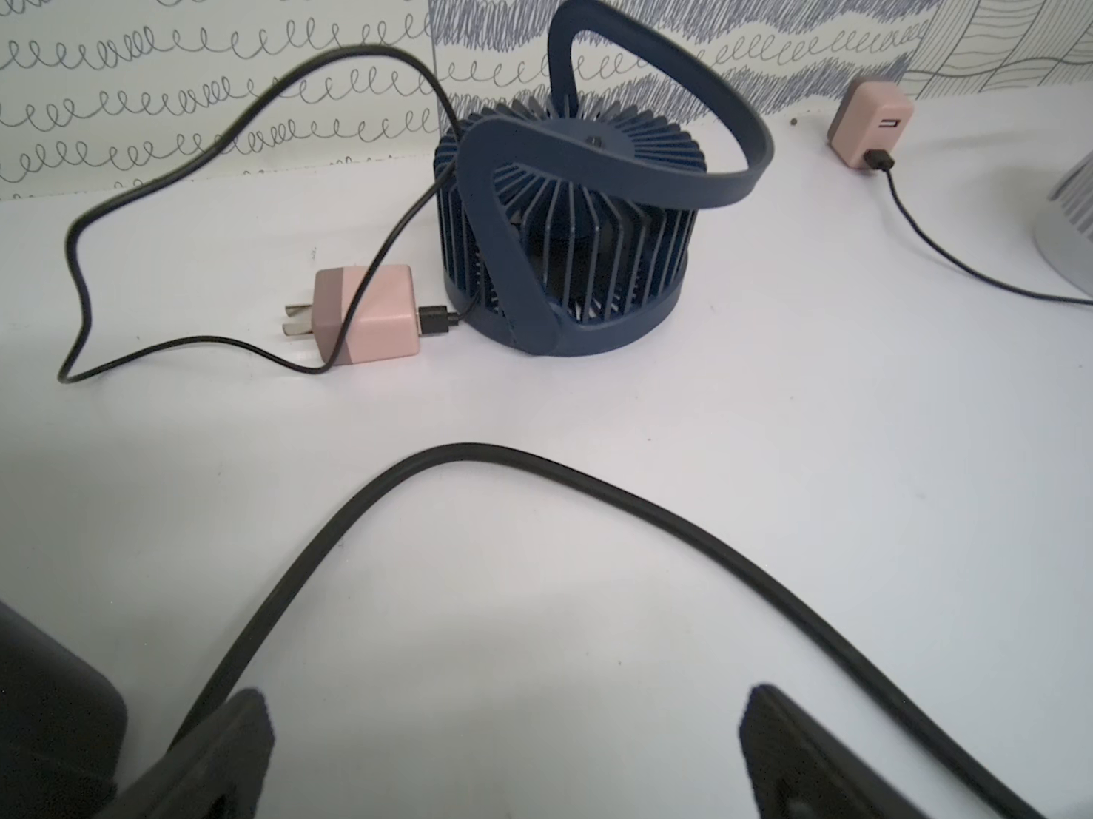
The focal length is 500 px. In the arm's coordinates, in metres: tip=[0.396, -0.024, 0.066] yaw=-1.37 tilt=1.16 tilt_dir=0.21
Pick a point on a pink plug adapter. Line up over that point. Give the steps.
Pink plug adapter: at (874, 112)
Where the gripper would land: (510, 767)
Offset right in the image ≈ 0.243 m
Offset up in the image ≈ 0.342 m
Image right, in the arm's axes = (cos(yaw), sin(yaw)) = (cos(-1.37), sin(-1.37)) = (0.199, -0.980)
Image up, in the arm's axes = (-sin(yaw), cos(yaw)) = (0.980, 0.199)
Move = offset right × image right + offset up × image up = 0.243 × (0.199, -0.980) + 0.342 × (0.980, 0.199) = (0.384, -0.170) m
Goal = tip + move = (0.396, -0.024) + (0.384, -0.170) = (0.780, -0.194) m
Distance to move = √(0.384² + (-0.170)²) = 0.420 m
Lined up to begin with (within 0.02 m)? 0.420 ≥ 0.02, so no
